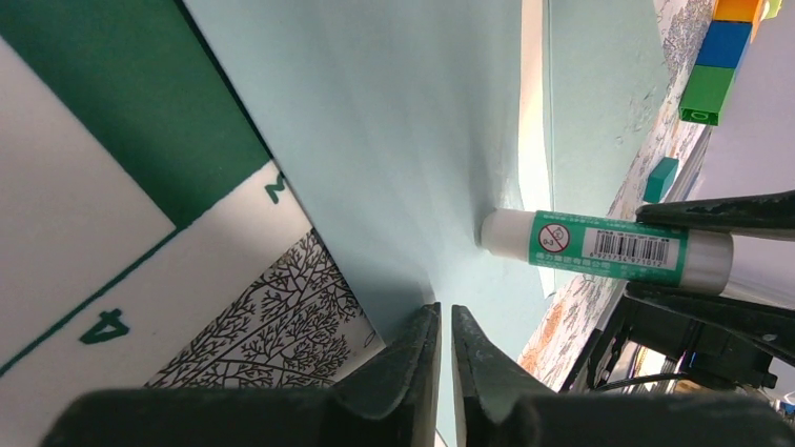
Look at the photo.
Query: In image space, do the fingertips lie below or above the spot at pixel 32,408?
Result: In the camera image, the fingertips are above the spot at pixel 32,408.
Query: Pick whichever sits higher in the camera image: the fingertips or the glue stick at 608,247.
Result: The glue stick at 608,247 is higher in the camera image.
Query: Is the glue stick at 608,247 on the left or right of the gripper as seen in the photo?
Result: That's right.
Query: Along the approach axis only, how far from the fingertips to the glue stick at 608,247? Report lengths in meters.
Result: Looks like 0.011 meters.
